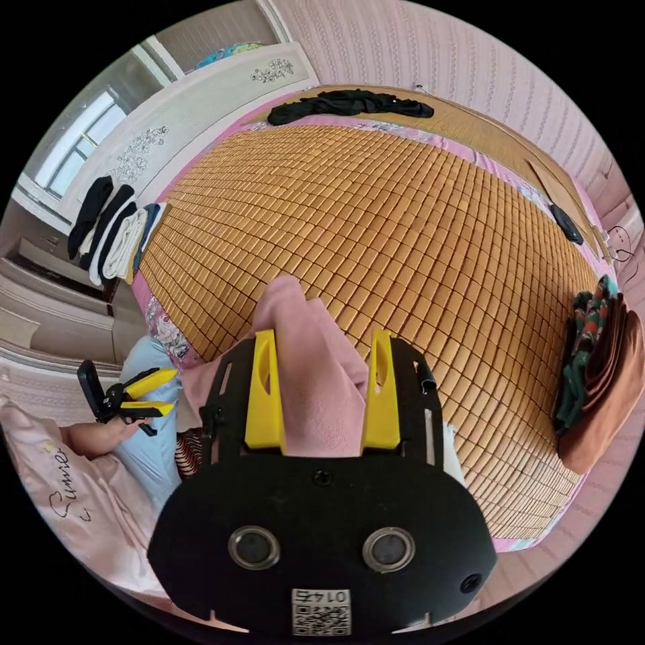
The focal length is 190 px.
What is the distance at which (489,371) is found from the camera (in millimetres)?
217

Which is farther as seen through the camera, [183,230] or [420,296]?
[183,230]

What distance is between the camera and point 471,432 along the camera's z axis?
207mm

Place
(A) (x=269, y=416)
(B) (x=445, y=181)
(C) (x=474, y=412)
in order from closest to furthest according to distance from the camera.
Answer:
(A) (x=269, y=416)
(C) (x=474, y=412)
(B) (x=445, y=181)

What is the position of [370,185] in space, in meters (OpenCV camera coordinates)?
(0.097, -0.300, 0.320)

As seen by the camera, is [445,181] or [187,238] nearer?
[445,181]

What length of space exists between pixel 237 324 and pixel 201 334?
9.1 centimetres

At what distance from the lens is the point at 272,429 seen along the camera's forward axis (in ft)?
0.203

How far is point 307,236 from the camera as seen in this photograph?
321mm

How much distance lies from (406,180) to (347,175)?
0.131 metres

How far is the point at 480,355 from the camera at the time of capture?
0.225 meters

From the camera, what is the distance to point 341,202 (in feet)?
1.061

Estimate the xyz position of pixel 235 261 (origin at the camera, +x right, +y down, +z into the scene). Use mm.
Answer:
(-181, -139, 344)

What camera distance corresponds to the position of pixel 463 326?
0.239m

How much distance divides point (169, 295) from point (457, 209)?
0.680 meters

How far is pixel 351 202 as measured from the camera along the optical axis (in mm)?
319

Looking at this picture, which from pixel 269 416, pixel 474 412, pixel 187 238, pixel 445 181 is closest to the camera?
pixel 269 416

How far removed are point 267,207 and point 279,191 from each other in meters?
0.054

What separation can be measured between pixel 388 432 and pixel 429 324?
23.6 centimetres

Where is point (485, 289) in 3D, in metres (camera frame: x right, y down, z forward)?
(0.266, -0.067, 0.239)

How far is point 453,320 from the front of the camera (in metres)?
0.244

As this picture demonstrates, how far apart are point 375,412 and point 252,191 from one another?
1.758ft

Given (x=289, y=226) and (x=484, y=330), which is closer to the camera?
(x=484, y=330)
